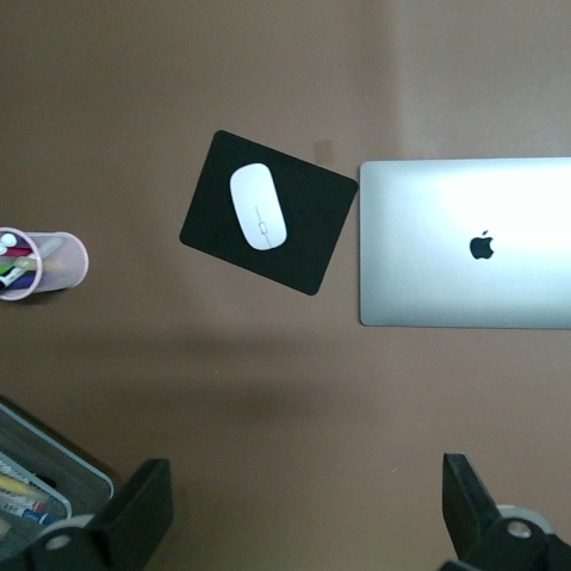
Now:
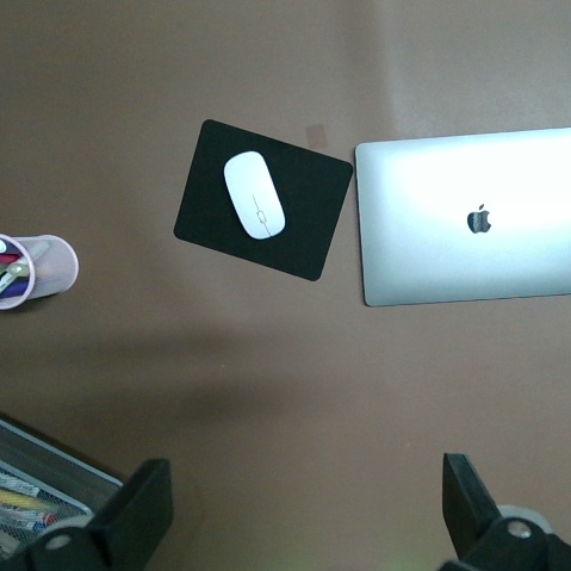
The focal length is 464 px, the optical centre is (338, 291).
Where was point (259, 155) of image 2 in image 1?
[265, 167]
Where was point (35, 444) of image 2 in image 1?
[32, 432]
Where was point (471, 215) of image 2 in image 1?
[474, 240]
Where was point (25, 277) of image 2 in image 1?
[33, 271]
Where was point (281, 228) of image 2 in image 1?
[282, 240]
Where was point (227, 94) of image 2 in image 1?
[239, 106]
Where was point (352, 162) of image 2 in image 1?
[356, 180]
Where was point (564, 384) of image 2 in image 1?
[562, 422]
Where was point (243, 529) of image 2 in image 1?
[225, 537]
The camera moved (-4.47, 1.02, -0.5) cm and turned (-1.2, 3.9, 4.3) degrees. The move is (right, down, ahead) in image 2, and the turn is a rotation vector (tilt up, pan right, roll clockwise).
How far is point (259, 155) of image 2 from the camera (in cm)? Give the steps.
Same point in image 1: (265, 167)
Lens distortion: small
Corrected for the turn = (265, 167) rotated by (1.2, -3.9, -4.3) degrees = (222, 162)
Parallax in x = 222 − 259 = -37 px
Pixels from centre = 222 − 338 = -116 px
Depth = (focal length × move right − pixels from centre × move ahead) / parallax = (464 × (-4.47) − (-116) × (-0.5)) / (-37) = (-2074.08 − 58) / (-37) = -2132.08 / (-37) = 57.6 cm
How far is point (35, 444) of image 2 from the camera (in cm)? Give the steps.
Same point in image 1: (32, 432)
Lens distortion: small
Corrected for the turn = (32, 432) rotated by (1.2, -3.9, -4.3) degrees = (-1, 453)
Parallax in x = -1 − 35 = -36 px
Pixels from centre = -1 − 338 = -339 px
Depth = (focal length × move right − pixels from centre × move ahead) / parallax = (464 × (-4.47) − (-339) × (-0.5)) / (-36) = (-2074.08 − 169.5) / (-36) = -2243.58 / (-36) = 62.3 cm
